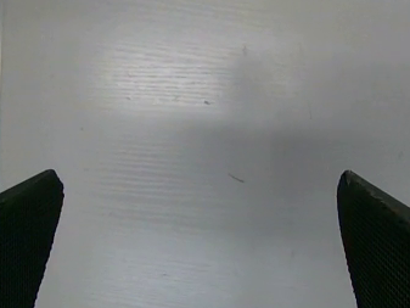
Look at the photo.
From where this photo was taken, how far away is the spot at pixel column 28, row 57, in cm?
34.2

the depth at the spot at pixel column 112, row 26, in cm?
33.4

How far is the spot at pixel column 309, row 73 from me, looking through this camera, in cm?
32.8

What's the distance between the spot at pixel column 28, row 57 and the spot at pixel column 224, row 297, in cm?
22.4

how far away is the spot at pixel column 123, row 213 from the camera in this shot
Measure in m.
0.351

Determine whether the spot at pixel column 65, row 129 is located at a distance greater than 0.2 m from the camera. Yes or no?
yes

